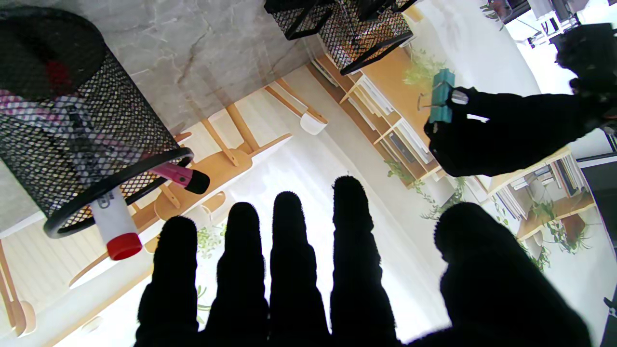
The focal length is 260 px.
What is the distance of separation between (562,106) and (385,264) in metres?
0.334

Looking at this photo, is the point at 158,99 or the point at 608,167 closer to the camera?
the point at 158,99

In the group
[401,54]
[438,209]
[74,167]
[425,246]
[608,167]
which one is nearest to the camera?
[74,167]

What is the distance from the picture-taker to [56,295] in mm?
376

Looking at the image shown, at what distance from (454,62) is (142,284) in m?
0.852

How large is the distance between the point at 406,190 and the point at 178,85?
1.438ft

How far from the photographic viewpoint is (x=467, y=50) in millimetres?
709

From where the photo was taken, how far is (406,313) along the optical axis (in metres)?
0.458

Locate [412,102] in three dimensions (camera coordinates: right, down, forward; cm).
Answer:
(25.5, -16.8, 60.6)

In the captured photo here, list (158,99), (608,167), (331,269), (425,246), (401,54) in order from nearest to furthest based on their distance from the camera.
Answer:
(158,99)
(331,269)
(425,246)
(401,54)
(608,167)

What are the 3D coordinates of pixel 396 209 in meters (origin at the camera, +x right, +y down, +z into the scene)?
(0.183, 0.067, 0.510)

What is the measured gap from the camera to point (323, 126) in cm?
52.6

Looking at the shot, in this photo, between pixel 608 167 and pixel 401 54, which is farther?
pixel 608 167

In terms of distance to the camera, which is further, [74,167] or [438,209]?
[438,209]

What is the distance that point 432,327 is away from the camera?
0.464 metres

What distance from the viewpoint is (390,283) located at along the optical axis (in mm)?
466

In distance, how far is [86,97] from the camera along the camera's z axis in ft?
0.481

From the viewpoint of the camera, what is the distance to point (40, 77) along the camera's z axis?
0.139 metres

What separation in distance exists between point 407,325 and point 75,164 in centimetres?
51.2

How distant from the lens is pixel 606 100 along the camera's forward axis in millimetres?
237

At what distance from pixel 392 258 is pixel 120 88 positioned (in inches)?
18.50

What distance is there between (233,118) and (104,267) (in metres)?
0.313

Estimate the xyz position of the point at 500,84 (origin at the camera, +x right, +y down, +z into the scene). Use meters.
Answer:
(0.556, -0.256, 0.731)
